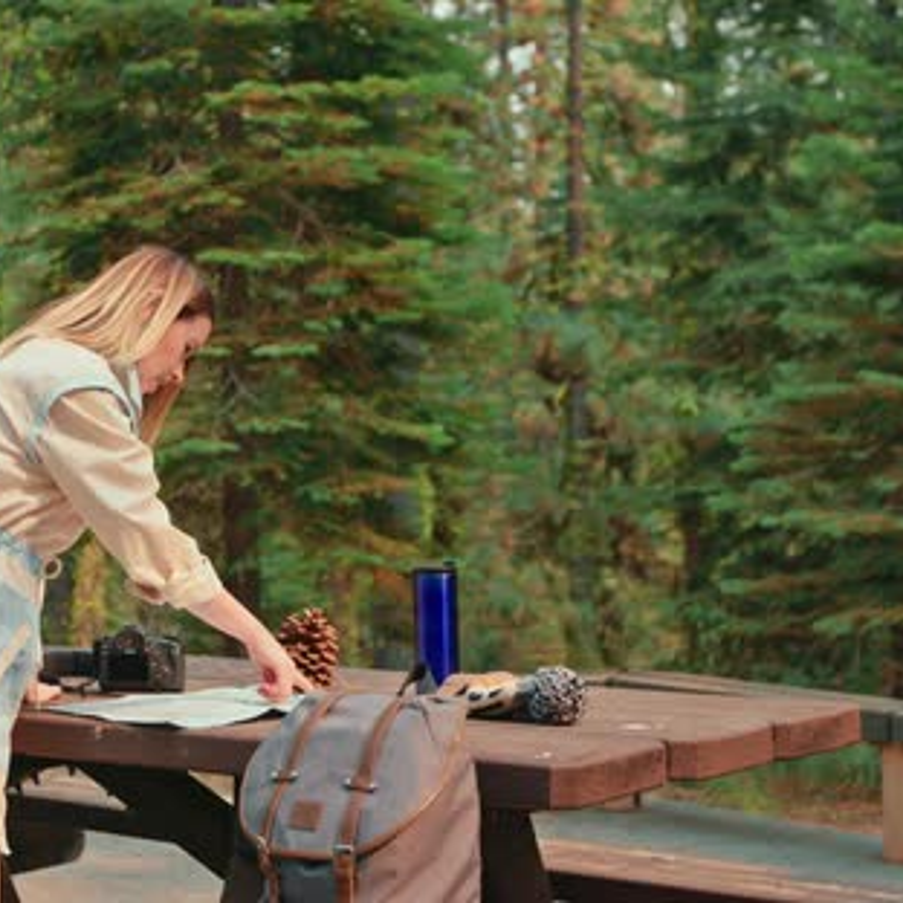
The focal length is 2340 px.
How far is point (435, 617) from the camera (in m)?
4.652
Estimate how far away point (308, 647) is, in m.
4.980
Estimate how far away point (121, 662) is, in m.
5.066
